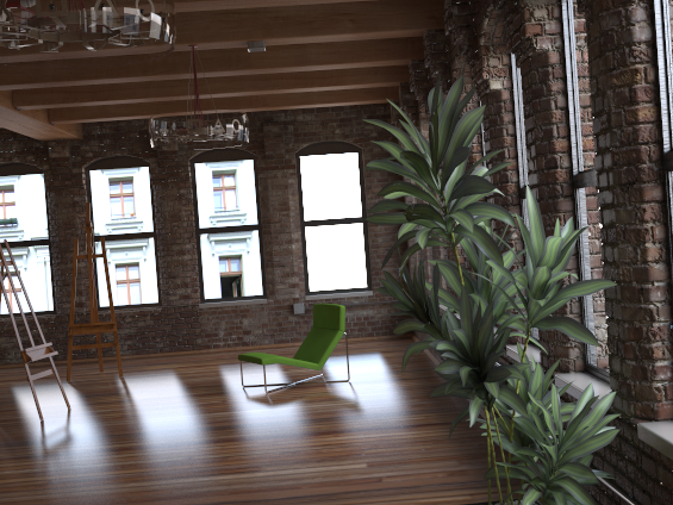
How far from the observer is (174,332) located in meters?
14.9

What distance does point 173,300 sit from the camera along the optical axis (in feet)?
48.8

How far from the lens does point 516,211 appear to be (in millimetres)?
6995

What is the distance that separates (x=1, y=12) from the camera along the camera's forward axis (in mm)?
3918

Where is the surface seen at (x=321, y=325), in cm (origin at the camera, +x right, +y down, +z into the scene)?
(-16, 77, 1117)

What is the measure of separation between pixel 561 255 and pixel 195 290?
11.3m

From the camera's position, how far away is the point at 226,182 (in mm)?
15029

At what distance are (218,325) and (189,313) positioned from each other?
1.41 feet

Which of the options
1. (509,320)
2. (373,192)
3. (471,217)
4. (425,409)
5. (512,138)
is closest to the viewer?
(471,217)

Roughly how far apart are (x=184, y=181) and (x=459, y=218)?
36.8 ft

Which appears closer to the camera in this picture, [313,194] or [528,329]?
[528,329]

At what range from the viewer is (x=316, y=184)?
15.0 meters

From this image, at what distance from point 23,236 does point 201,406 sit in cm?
621

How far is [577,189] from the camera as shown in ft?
18.0

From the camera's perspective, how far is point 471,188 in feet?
12.9

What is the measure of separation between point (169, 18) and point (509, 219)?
1552 mm

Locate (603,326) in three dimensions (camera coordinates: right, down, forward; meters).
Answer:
(1.32, 0.37, 5.17)

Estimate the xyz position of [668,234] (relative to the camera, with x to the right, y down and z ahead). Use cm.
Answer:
(129, -7, 404)

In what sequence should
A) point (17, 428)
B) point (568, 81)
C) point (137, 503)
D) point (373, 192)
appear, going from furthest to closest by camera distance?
point (373, 192) > point (17, 428) > point (137, 503) > point (568, 81)

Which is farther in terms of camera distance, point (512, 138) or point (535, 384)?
point (512, 138)

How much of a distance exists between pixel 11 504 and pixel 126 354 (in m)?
8.35

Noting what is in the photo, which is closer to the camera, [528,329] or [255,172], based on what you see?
[528,329]

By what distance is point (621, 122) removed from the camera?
4134 mm
